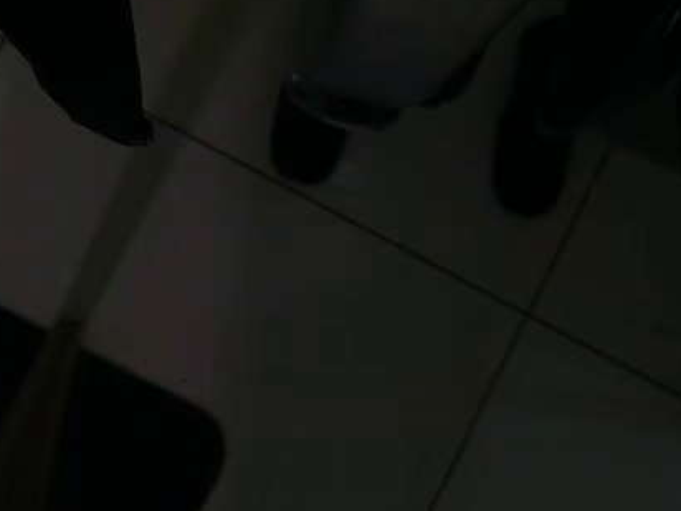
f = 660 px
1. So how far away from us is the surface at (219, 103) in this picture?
~24.9 inches
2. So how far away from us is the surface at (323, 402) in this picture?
~26.1 inches
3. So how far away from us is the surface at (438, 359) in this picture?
~26.3 inches
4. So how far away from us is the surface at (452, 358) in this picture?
~26.3 inches
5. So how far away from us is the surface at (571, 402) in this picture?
~26.9 inches
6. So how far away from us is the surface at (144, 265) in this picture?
~25.1 inches
